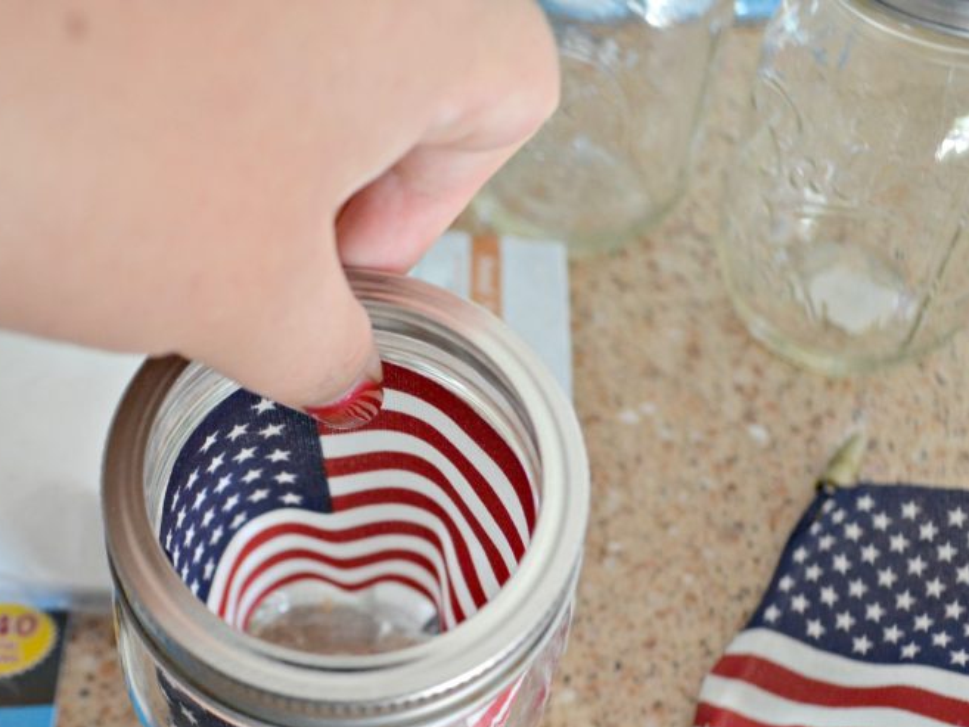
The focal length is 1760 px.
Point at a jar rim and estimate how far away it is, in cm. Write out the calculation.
Position in the image: (391, 671)
Opposite edges: (158, 654), (578, 431)
Apparent span = sqrt((578 - 158)^2 + (654 - 431)^2) = 476 px
True span ≈ 7.8 cm
Distance = focal length * true span / apparent span = 1760 * 7.8 / 476 = 28.8 cm
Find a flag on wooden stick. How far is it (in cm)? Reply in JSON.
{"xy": [934, 682], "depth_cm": 36.5}
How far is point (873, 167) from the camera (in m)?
0.429
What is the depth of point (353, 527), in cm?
37.9
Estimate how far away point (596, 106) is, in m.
0.487
